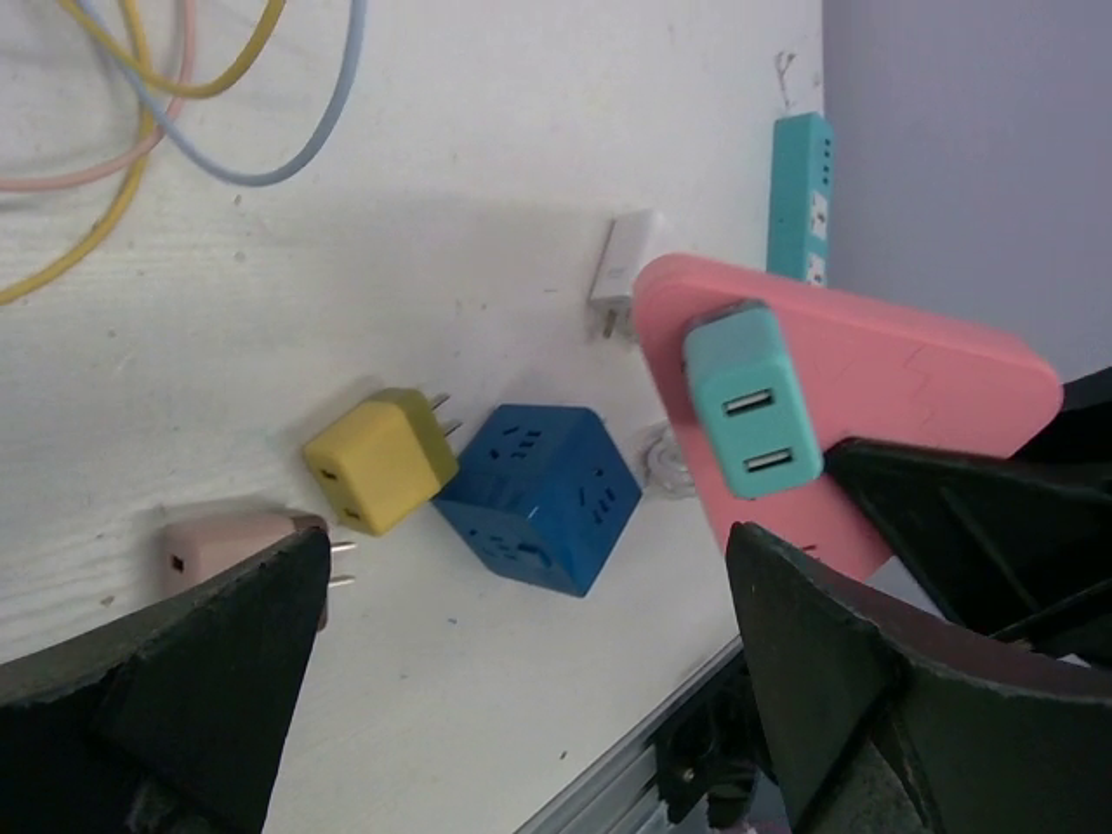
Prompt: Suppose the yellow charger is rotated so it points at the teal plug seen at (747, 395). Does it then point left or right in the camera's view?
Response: right

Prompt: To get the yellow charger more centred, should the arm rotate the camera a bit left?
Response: yes

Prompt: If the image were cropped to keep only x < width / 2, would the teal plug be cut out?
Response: yes

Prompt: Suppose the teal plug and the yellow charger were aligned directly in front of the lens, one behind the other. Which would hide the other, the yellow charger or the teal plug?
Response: the teal plug

